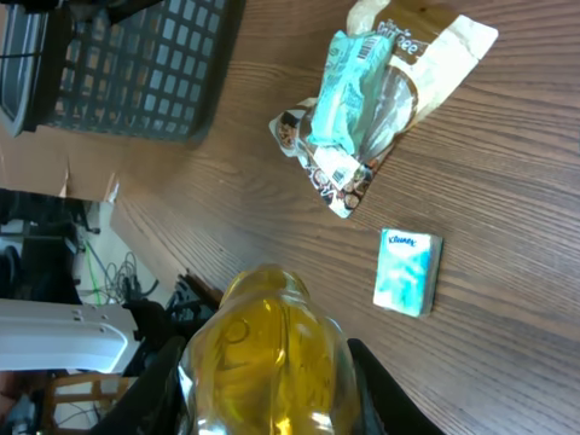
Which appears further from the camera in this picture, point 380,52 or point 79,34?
point 79,34

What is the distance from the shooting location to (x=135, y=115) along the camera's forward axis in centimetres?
56.6

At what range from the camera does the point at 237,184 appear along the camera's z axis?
60.1 centimetres

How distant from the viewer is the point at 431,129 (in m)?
0.383

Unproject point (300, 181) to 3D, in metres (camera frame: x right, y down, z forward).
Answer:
(0.013, -0.046, 0.506)

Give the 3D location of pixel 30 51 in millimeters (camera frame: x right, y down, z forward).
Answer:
(-311, -199, 455)

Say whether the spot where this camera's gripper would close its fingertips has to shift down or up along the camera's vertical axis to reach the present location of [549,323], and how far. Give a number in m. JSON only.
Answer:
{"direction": "down", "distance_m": 0.046}

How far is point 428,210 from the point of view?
379mm

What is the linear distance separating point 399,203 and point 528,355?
0.171 metres

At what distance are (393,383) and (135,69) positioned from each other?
57.4 centimetres

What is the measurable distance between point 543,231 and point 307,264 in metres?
0.252

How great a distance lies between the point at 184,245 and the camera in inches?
27.50

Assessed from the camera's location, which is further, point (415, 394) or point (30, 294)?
point (30, 294)

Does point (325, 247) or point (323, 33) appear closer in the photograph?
point (325, 247)

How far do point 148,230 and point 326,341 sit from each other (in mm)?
788

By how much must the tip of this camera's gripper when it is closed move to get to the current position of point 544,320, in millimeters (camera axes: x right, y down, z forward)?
(198, 45, 209)

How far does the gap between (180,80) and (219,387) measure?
59.1 cm

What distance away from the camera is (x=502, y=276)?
0.328 meters

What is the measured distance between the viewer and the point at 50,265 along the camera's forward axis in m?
3.564

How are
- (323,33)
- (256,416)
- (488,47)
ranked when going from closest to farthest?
(256,416) → (488,47) → (323,33)

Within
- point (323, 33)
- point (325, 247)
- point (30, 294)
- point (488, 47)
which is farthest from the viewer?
point (30, 294)

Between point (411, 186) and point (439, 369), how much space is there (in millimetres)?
173

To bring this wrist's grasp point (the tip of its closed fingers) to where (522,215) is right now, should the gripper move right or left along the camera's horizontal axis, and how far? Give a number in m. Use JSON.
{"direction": "right", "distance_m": 0.191}

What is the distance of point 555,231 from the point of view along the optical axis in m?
0.304

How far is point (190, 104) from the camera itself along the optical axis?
2.026 feet

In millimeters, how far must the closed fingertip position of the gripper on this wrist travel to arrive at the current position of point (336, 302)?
362

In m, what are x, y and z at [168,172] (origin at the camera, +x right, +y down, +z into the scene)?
(-0.241, -0.090, 0.771)
